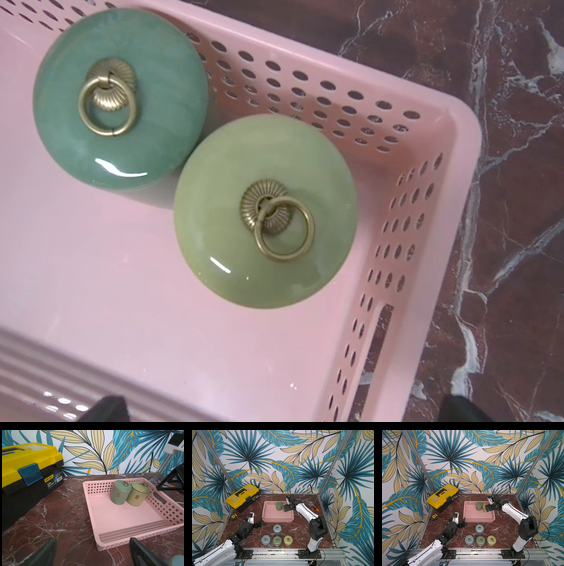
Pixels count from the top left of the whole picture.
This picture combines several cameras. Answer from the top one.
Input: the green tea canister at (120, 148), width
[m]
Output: ~0.079m
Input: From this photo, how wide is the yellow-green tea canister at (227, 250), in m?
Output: ~0.079m
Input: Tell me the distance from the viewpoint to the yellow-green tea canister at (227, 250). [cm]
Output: ~13.6cm
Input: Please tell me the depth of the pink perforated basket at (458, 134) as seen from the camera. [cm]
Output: ~15.1cm
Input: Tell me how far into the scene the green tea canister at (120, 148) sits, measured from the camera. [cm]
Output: ~14.2cm
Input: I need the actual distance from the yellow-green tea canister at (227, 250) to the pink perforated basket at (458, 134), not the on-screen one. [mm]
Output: ~115mm
